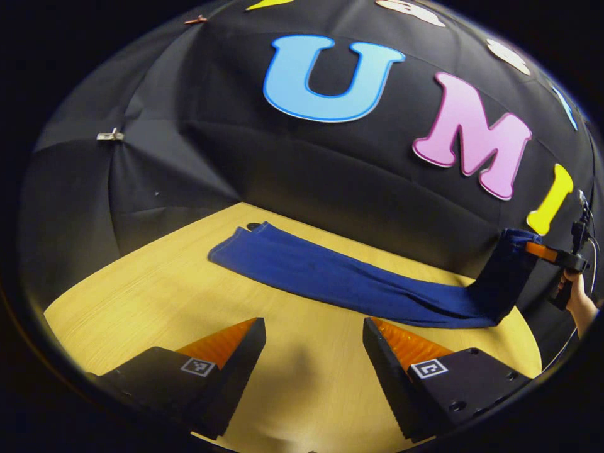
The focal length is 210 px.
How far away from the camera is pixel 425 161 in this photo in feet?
1.254

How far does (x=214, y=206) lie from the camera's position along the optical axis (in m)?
0.665

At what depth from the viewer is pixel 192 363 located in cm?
6.6

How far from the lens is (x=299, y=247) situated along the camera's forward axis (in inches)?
19.37

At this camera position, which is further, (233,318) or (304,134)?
(304,134)

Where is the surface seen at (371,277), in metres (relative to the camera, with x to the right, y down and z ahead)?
(0.159, 0.134, 0.430)

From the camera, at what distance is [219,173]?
23.80 inches

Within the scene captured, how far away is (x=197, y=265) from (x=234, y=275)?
79 millimetres

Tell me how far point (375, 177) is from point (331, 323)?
37.7cm

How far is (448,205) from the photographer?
16.46 inches

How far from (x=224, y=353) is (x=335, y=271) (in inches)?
14.18

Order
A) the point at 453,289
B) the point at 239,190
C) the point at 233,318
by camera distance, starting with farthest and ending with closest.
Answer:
the point at 239,190 → the point at 453,289 → the point at 233,318

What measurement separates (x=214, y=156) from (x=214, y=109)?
0.175 m

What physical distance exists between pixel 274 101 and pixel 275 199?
0.327 metres

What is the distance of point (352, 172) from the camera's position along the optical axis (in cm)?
46.5

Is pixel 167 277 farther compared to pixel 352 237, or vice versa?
pixel 352 237

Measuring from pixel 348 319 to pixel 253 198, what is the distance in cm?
49.9

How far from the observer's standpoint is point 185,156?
54.9 cm

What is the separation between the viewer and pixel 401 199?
0.460 metres

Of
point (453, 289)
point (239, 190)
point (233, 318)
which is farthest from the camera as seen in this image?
point (239, 190)

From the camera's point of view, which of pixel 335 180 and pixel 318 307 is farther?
pixel 335 180

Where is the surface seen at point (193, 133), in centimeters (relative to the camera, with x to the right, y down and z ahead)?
(-36.1, -34.3, 52.6)

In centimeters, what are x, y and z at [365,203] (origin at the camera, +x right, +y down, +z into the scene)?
(16.7, -6.9, 50.8)
